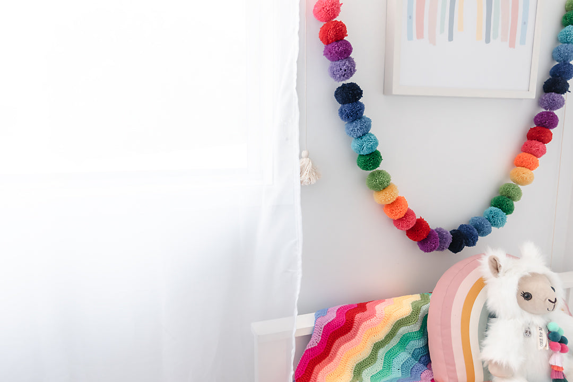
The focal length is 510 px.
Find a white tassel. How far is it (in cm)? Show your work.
Location: (307, 171)
Edge pixels: (304, 150), (310, 184)
Span in the image = sqrt((310 - 304)**2 + (184 - 150)**2) = 35 px
Actual span ~ 6.8 cm
Depth = focal length * actual span / span in the image = 510 * 6.8 / 35 = 99.1 cm
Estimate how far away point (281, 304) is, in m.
0.929
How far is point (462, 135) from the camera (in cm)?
117.7
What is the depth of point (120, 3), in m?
0.773
